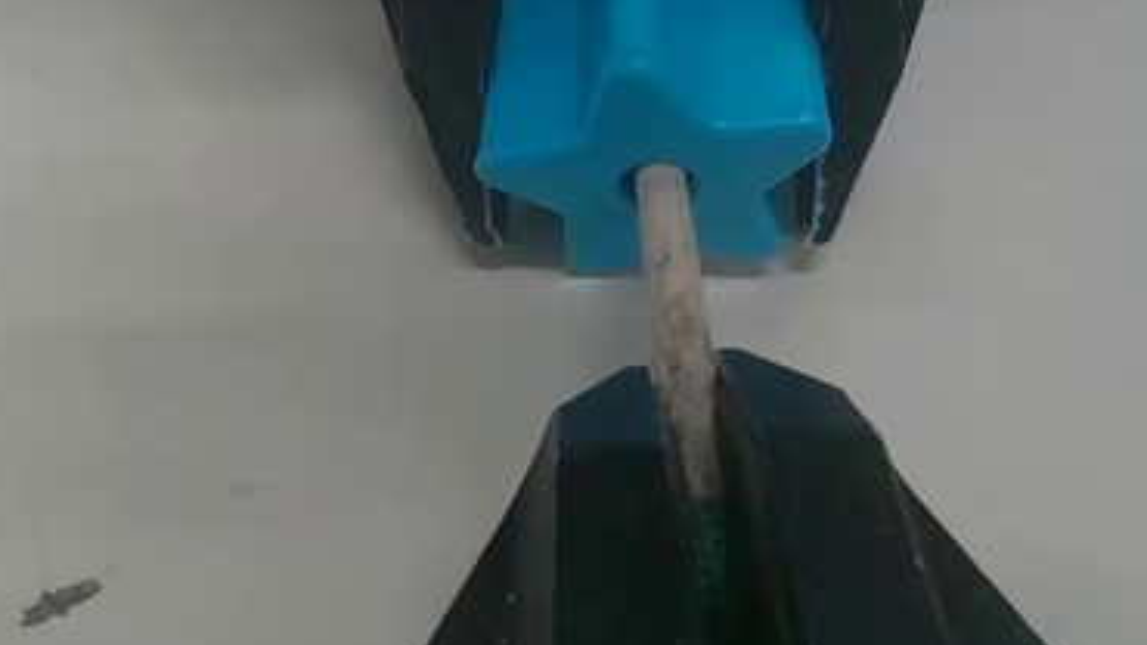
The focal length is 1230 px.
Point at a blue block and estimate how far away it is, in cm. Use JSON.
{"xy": [649, 106], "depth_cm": 10.9}
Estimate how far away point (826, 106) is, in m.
0.12
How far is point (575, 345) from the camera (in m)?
0.13
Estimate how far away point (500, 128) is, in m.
0.12
